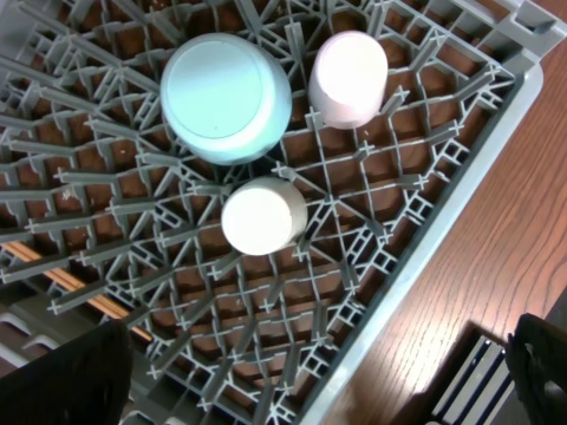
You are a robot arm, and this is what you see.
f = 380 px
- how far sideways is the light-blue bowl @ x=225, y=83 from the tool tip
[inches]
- left 3.0 in
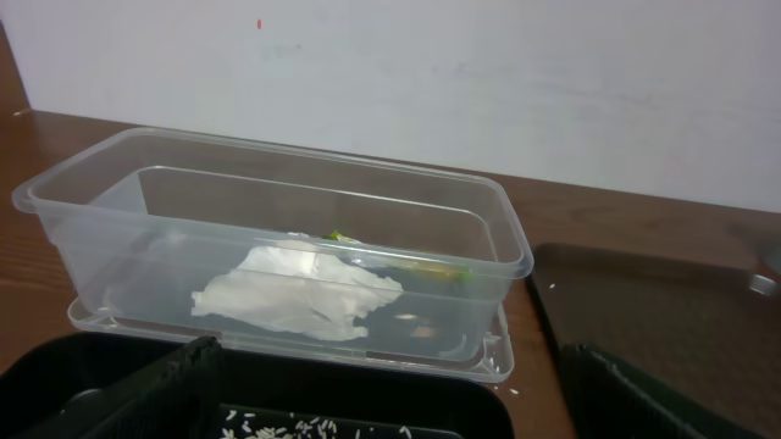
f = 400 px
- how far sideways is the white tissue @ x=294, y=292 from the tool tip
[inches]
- left 2.6 in
